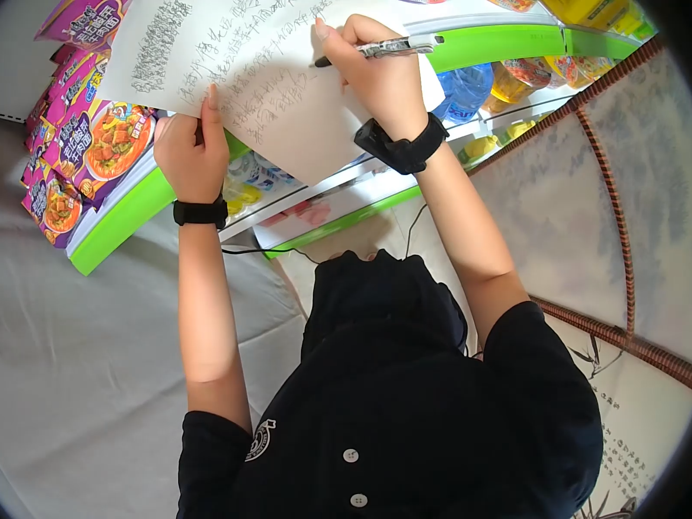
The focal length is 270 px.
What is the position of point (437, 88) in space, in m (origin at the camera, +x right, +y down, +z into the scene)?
(0.109, -0.191, 0.243)

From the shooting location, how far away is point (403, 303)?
0.425m

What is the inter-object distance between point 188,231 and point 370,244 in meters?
1.150

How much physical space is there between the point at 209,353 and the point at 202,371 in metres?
0.026

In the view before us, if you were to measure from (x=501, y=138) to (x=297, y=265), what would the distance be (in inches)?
49.20

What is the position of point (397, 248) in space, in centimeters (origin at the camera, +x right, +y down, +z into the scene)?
(26.4, -5.7, 133.5)

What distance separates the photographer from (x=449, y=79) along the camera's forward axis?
40.7 centimetres

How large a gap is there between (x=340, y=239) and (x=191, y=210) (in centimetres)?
115.2

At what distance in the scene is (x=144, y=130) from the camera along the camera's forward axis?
0.644 ft

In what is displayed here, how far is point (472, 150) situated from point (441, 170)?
0.961m

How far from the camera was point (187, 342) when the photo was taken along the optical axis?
259 mm

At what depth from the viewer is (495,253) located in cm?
27.0

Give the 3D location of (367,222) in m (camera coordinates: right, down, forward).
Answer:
(0.108, -0.187, 1.333)

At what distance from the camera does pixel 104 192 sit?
0.221m

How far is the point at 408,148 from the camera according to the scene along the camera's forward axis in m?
0.209

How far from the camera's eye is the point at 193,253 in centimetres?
24.7

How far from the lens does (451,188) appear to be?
232 millimetres

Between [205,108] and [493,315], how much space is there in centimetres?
35.4
